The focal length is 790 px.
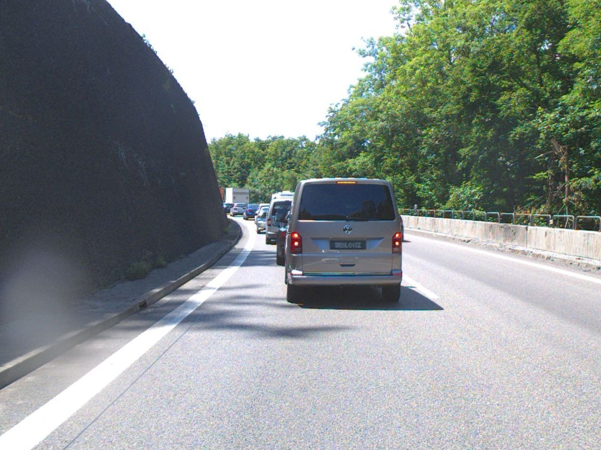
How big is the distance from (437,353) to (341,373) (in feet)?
4.51

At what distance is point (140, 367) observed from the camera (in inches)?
296

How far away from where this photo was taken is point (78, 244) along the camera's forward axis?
12526 millimetres

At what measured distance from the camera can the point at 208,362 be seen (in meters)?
7.72

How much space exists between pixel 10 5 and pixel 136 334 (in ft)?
19.6

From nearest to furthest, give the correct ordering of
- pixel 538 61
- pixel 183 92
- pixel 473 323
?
pixel 473 323 → pixel 183 92 → pixel 538 61

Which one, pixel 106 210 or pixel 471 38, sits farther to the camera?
pixel 471 38

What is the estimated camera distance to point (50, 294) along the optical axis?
10745mm

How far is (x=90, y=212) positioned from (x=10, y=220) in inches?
144

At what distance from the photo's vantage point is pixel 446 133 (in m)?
55.5

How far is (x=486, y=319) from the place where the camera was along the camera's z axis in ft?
35.9

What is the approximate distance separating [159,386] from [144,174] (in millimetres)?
13129

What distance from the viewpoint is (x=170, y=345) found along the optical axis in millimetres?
8601

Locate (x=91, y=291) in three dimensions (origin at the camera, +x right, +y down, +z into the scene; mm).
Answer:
(-3236, 994, 12486)

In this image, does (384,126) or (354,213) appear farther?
(384,126)

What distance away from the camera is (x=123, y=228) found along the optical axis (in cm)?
1567

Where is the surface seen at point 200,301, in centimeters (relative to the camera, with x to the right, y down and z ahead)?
(-159, 117, 1278)

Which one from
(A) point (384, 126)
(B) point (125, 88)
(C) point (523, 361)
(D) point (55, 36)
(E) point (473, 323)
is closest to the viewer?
(C) point (523, 361)

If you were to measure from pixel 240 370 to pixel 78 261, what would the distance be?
5.80 metres

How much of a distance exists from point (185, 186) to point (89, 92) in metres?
10.7

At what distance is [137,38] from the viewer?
24736 mm

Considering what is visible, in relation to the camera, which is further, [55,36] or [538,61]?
[538,61]

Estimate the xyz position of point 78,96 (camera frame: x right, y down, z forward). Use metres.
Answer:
(-4.12, -2.29, 14.86)
